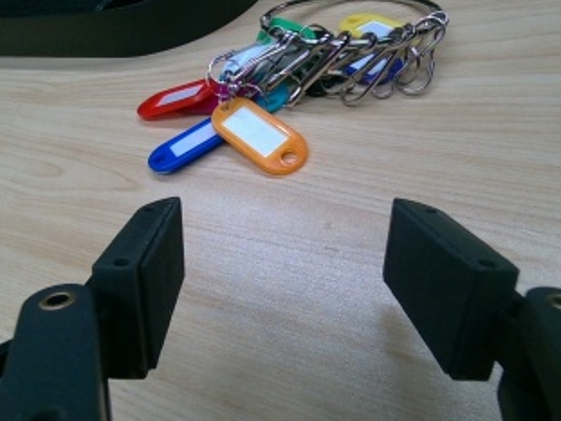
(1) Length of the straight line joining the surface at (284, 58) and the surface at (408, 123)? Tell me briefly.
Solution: About 2.4 in, straight-line.
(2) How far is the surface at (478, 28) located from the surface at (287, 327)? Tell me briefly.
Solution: I'd say 6.6 in.
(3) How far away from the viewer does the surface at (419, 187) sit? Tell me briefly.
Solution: That's 5.6 in.
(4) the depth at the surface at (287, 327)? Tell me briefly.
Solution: The camera is 4.7 in from the surface at (287, 327).
